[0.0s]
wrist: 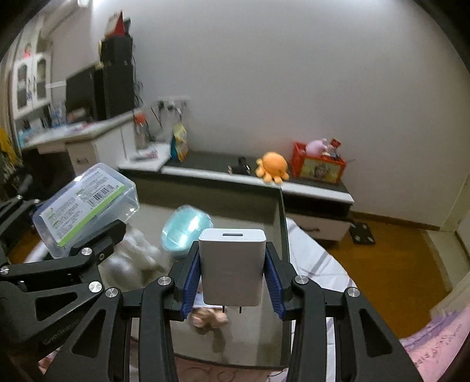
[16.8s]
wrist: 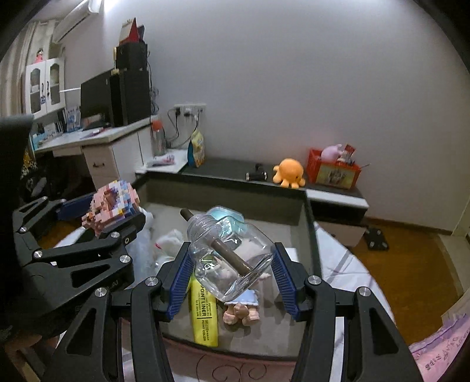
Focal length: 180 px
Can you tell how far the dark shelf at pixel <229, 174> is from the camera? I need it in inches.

In this image, the depth of the dark shelf at pixel <229, 174> is roughly 42.3 inches.

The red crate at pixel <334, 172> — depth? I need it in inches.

From the lens, the red crate at pixel <334, 172> is about 37.3 inches away.

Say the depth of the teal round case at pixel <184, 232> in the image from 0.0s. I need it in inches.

The image puts the teal round case at pixel <184, 232> in the image from 0.0s at a depth of 8.1 inches.

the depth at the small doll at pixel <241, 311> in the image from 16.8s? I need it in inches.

The distance between the camera and the small doll at pixel <241, 311> in the image from 16.8s comes out to 5.3 inches.

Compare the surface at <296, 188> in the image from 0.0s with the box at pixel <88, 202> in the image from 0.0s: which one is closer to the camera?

Weighing the surface at <296, 188> in the image from 0.0s against the box at pixel <88, 202> in the image from 0.0s for camera distance, the nearer is the box at pixel <88, 202> in the image from 0.0s.

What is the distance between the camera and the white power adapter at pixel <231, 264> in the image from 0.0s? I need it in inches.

Looking through the camera, the white power adapter at pixel <231, 264> in the image from 0.0s is about 4.0 inches away.

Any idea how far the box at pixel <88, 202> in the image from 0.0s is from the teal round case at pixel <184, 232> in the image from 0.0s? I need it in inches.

The Euclidean distance from the box at pixel <88, 202> in the image from 0.0s to the teal round case at pixel <184, 232> in the image from 0.0s measures 4.7 inches.

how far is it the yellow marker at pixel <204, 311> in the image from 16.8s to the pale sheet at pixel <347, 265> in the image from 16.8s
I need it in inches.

In the real scene, the yellow marker at pixel <204, 311> in the image from 16.8s and the pale sheet at pixel <347, 265> in the image from 16.8s are separated by 7.8 inches, point to point.

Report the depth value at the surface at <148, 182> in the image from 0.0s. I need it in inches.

The surface at <148, 182> in the image from 0.0s lies at roughly 11.0 inches from the camera.

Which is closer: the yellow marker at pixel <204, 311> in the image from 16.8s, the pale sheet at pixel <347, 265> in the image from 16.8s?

Of the yellow marker at pixel <204, 311> in the image from 16.8s and the pale sheet at pixel <347, 265> in the image from 16.8s, nearest the camera position is the yellow marker.

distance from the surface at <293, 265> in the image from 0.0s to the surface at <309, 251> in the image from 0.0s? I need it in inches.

From the surface at <293, 265> in the image from 0.0s to the surface at <309, 251> in the image from 0.0s it is 1.5 inches.

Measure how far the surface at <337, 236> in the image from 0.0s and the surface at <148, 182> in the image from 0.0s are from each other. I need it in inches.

The distance from the surface at <337, 236> in the image from 0.0s to the surface at <148, 182> in the image from 0.0s is 45.8 inches.

